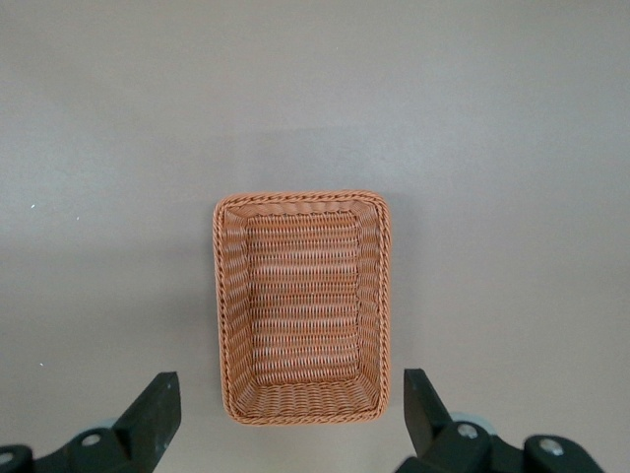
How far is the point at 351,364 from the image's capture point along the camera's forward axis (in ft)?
1.99

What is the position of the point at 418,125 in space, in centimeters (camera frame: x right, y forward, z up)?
(14.9, 55.9, 16.5)

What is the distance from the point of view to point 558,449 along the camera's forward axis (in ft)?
0.30

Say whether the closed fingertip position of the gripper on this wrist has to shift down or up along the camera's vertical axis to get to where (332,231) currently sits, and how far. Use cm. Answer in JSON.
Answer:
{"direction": "up", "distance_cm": 7.0}

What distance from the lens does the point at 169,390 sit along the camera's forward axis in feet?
0.45

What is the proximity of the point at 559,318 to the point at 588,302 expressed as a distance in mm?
51

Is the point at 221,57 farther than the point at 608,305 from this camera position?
No

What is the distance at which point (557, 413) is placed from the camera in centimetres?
61.9

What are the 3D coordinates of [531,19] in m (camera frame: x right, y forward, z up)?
(0.306, 0.540, 0.313)

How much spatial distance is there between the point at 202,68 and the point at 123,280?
33.9cm

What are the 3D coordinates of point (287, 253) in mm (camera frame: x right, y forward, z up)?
(-45, 578, -24)

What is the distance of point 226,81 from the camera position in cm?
54.8

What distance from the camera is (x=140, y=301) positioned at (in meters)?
0.59

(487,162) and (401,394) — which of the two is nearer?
(487,162)

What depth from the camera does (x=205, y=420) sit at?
0.61 meters

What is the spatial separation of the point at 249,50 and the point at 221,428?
1.910 feet

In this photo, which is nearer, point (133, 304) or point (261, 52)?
point (261, 52)

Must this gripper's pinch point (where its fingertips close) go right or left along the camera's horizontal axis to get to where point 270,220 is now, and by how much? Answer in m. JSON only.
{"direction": "left", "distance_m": 0.060}

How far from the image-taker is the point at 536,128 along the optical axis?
1.838ft

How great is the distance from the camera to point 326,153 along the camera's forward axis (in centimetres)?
56.3

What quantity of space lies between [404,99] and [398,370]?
0.42 metres

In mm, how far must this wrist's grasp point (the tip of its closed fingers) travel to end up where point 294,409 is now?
457

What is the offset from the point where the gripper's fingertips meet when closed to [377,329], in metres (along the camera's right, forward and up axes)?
(0.098, 0.387, -0.073)

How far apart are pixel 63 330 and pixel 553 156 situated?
79.9 centimetres

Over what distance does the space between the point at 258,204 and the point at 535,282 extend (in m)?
0.44
